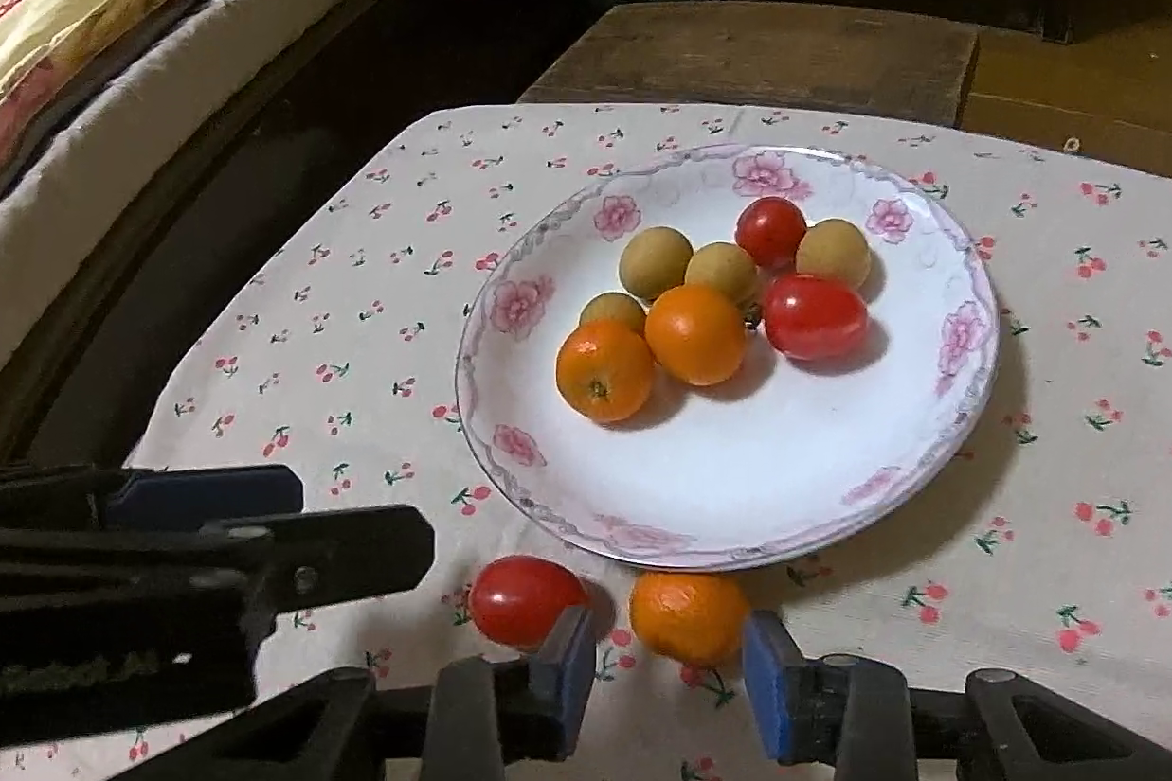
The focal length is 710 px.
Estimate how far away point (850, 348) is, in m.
0.229
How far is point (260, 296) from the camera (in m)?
0.348
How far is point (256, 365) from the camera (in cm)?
32.0
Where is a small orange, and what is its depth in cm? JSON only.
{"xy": [689, 616], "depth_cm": 18.5}
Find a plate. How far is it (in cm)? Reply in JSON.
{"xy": [755, 487], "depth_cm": 22.4}
